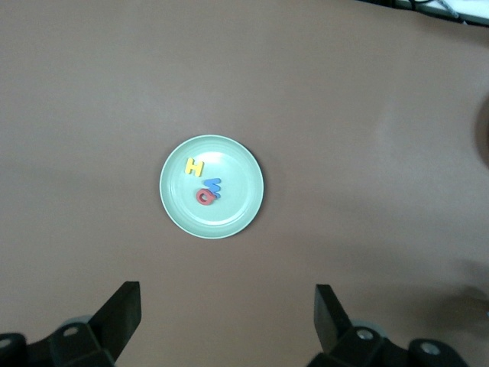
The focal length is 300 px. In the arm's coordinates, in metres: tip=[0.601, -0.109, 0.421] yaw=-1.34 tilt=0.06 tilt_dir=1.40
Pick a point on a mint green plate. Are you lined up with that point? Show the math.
Mint green plate: at (228, 160)
Going straight down, the gripper lands at: (252, 204)
Offset right in the picture ≈ -0.048 m
Offset up in the picture ≈ 0.085 m
Picture right, in the arm's axes = (cos(yaw), sin(yaw)) = (cos(-1.34), sin(-1.34)) = (0.229, -0.973)
Picture up, in the arm's axes = (-sin(yaw), cos(yaw)) = (0.973, 0.229)
Move = offset right × picture right + offset up × picture up = -0.048 × (0.229, -0.973) + 0.085 × (0.973, 0.229) = (0.072, 0.066) m
Target = tip + move = (0.601, -0.109) + (0.072, 0.066) = (0.673, -0.043) m
Distance to move = √(0.072² + 0.066²) = 0.098 m
Lined up (within 0.02 m)? 0.098 ≥ 0.02, so no
